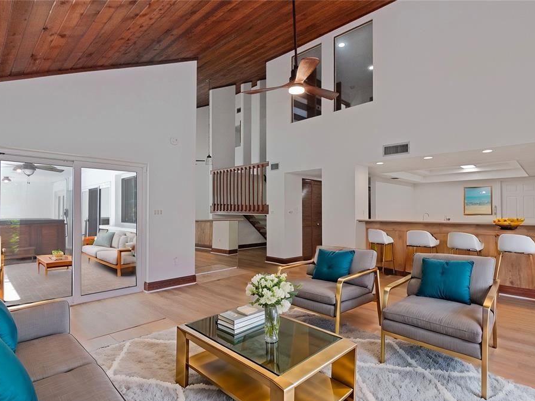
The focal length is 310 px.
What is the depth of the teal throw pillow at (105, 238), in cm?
479.7
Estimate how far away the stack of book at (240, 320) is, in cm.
239.3
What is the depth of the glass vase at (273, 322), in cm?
217.2
